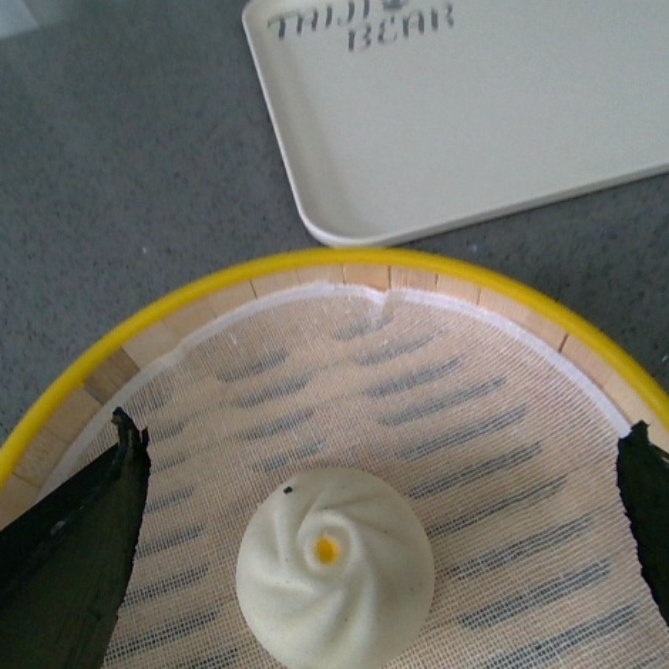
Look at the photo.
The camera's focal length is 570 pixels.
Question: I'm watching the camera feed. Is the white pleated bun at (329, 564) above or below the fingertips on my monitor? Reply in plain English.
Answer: In the photo, the white pleated bun at (329, 564) is below the fingertips.

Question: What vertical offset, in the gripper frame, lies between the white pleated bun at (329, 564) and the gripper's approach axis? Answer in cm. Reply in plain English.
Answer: Shift 5.6 cm down to line up.

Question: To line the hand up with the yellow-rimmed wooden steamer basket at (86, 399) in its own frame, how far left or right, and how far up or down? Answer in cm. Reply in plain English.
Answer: Shift 9.2 cm left and 4.8 cm down.

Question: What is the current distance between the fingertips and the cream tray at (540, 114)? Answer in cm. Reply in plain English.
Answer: Roughly 30.2 cm.

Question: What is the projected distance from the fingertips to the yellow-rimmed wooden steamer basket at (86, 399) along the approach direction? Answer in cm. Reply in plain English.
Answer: About 8.2 cm, forward only.

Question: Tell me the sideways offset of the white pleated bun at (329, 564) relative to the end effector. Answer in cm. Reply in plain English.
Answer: It's 0.8 cm left.

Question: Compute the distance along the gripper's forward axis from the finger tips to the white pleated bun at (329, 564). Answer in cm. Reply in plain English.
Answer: Looks like 2.1 cm.

